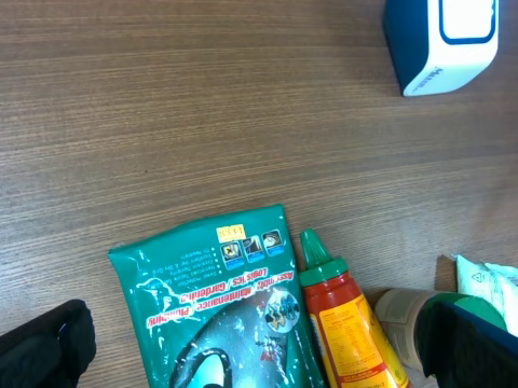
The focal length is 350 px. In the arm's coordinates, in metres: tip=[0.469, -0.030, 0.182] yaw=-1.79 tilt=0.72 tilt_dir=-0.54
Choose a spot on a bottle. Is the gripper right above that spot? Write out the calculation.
Bottle: pixel (357, 351)
Where the gripper would land: (196, 288)
Error right in the picture ≈ 0.117 m
Error up in the picture ≈ -0.045 m
Picture right, in the arm's axes = (cos(yaw), sin(yaw)) = (cos(-1.79), sin(-1.79)) = (-0.217, -0.976)
Picture up, in the arm's axes = (-sin(yaw), cos(yaw)) = (0.976, -0.217)
Move = error right × picture right + error up × picture up = 0.117 × (-0.217, -0.976) + (-0.045) × (0.976, -0.217) = (-0.069, -0.104) m
New position = tip + move = (0.469, -0.030) + (-0.069, -0.104) = (0.400, -0.134) m
Distance to move = √((-0.069)² + (-0.104)²) = 0.125 m
Lined up (within 0.02 m)? 0.125 ≥ 0.02, so no
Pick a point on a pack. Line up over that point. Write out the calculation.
Pack: pixel (208, 276)
Where the gripper would land: (196, 288)
Error right in the picture ≈ 0.009 m
Error up in the picture ≈ 0.008 m
Picture right, in the arm's axes = (cos(yaw), sin(yaw)) = (cos(-1.79), sin(-1.79)) = (-0.217, -0.976)
Picture up, in the arm's axes = (-sin(yaw), cos(yaw)) = (0.976, -0.217)
Move = error right × picture right + error up × picture up = 0.009 × (-0.217, -0.976) + 0.008 × (0.976, -0.217) = (0.006, -0.011) m
New position = tip + move = (0.469, -0.030) + (0.006, -0.011) = (0.475, -0.041) m
Distance to move = √(0.006² + (-0.011)²) = 0.013 m
Lined up to begin with (within 0.02 m)? 0.013 < 0.02, so yes
